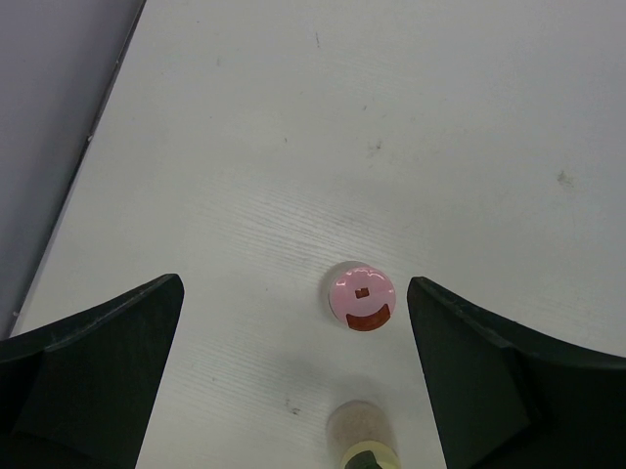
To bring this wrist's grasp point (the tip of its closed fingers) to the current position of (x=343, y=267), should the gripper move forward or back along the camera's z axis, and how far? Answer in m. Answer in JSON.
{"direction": "forward", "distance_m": 0.230}

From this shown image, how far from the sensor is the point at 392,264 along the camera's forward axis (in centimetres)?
37.9

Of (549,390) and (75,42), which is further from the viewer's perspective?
(75,42)

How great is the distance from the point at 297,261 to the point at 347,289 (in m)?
0.116

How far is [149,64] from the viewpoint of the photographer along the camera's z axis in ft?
1.328

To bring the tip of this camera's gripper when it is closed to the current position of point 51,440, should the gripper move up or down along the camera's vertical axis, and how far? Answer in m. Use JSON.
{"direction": "down", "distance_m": 0.023}

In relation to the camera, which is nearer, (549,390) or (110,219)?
(549,390)

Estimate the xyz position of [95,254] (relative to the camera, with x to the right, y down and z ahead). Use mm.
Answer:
(-217, 14, 384)

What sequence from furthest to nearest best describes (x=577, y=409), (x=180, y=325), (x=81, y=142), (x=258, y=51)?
(x=81, y=142), (x=258, y=51), (x=180, y=325), (x=577, y=409)

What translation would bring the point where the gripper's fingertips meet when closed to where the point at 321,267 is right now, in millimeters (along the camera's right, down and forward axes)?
(17, 10, 230)

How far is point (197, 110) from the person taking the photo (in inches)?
15.69

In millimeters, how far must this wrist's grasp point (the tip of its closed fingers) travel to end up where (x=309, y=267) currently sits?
231

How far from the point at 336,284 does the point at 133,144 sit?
0.271 metres

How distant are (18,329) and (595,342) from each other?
0.576 metres

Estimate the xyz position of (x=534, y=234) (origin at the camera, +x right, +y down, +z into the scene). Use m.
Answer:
(0.226, -0.005, 0.380)

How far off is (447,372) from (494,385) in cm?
2.8

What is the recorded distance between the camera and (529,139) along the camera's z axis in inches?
15.38

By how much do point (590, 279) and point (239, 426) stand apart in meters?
0.373

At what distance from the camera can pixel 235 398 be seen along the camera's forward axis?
14.46 inches

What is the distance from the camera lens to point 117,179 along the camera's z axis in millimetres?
392

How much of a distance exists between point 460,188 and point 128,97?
14.12 inches

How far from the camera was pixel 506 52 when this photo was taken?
401mm

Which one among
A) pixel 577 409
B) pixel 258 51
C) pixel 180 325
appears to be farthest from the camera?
pixel 258 51

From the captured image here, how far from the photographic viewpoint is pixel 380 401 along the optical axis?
0.366 meters

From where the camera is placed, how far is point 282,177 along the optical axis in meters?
0.390

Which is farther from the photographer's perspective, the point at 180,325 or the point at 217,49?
the point at 217,49

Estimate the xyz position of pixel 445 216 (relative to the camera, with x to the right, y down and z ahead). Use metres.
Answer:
(0.137, -0.024, 0.384)
